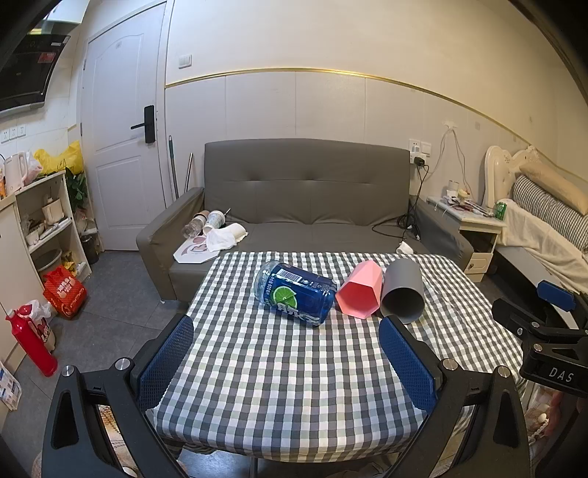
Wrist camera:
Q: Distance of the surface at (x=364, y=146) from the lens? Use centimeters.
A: Around 106.5 centimeters.
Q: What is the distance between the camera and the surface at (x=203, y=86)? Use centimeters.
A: That's 98.8 centimeters.
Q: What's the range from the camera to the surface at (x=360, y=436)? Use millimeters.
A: Depth: 165 millimeters.
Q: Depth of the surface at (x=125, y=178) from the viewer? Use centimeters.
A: Approximately 124.8 centimeters.
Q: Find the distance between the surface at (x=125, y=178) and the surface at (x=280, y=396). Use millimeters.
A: About 1673 millimeters.
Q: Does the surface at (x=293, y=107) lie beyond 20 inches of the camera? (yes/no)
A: Yes
